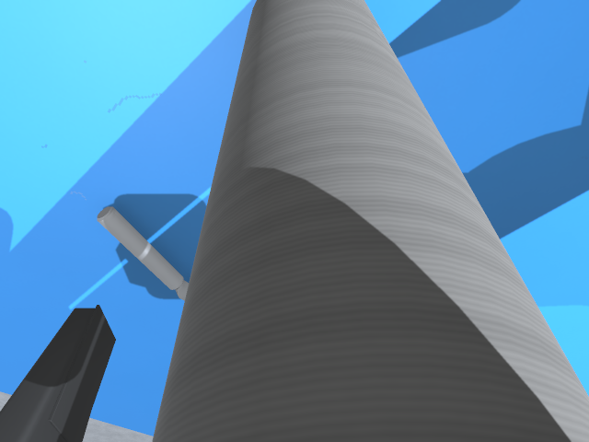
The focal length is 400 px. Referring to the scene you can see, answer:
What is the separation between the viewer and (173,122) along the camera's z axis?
3.83 inches

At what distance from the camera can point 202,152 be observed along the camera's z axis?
103 mm

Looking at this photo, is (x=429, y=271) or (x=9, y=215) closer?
(x=429, y=271)

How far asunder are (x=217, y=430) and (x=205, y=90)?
0.09 meters

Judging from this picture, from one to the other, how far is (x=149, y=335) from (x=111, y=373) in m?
0.04

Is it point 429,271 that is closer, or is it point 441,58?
point 429,271

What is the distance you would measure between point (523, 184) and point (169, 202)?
3.87 inches

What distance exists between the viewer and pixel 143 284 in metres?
0.14

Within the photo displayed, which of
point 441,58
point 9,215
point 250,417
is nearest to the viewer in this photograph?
point 250,417

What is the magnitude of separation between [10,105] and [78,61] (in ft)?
0.07

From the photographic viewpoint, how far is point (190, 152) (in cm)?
10.3

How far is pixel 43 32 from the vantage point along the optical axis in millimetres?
83

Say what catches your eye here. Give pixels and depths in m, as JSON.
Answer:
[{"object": "cylinder", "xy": [353, 266], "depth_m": 0.019}]

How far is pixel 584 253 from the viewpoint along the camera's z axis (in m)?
0.13

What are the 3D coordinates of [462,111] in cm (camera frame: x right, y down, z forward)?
(4.0, -2.6, 9.7)

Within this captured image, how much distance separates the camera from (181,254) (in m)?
0.13

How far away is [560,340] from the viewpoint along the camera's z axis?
0.539 feet

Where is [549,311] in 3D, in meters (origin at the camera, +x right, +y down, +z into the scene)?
(0.093, 0.033, 0.151)
